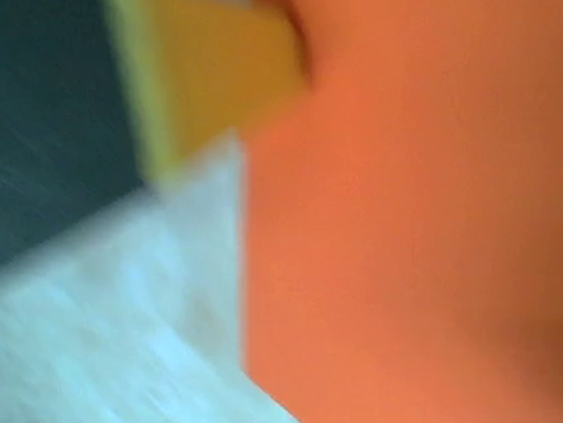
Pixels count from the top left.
**Give me the range from the camera to the point at (187, 253). Answer in cm.**
Approx. 18.8 cm.

**Report the point-to-point distance between the point at (449, 38) and the point at (340, 85). Answer in cm.**
Approx. 2.8 cm.

**Give me the depth of the point at (149, 103). Answer in cm.**
Approx. 9.3 cm.

**Say the depth of the point at (340, 293). Answer in cm.**
Approx. 13.8 cm.

**Work out how far the point at (340, 85) is from the camera's viewpoint. Answer in cm.**
Approx. 12.6 cm.

**From where this photo was taken, how far away is the point at (449, 38) in cm?**
Approx. 10.3 cm.

